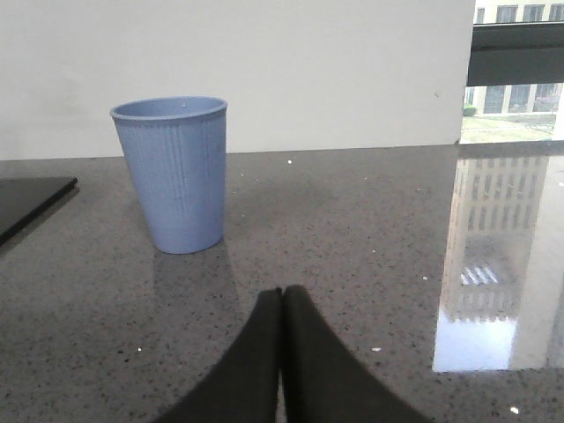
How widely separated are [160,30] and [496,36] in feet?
1.952

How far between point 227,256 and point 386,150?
1.019 ft

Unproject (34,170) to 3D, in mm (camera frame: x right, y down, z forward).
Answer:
(-307, -39, 534)

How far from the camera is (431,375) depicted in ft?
0.692

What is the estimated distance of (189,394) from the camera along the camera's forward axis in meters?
0.063

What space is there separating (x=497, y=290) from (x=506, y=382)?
8.0cm

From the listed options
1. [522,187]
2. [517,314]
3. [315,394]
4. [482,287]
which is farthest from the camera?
[522,187]

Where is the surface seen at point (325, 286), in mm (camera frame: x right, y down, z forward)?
(26, 55, 283)

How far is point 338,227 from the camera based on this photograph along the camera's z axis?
0.362 metres

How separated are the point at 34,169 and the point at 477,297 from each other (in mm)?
515

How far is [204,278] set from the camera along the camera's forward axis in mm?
297

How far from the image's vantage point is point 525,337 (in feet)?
0.765

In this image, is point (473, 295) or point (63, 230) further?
point (63, 230)

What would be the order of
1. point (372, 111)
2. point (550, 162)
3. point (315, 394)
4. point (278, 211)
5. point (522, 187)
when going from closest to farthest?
point (315, 394) < point (278, 211) < point (522, 187) < point (550, 162) < point (372, 111)

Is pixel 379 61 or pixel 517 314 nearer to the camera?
pixel 517 314

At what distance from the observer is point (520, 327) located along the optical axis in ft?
0.792

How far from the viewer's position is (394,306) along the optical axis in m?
0.262

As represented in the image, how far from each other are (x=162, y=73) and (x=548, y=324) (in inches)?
18.76

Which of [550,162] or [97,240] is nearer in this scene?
[97,240]

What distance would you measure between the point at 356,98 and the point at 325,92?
0.131 ft

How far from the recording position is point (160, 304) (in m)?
0.272

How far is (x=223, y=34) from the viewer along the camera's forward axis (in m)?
0.519

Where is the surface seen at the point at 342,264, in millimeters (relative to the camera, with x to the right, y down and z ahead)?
(41, 45, 308)
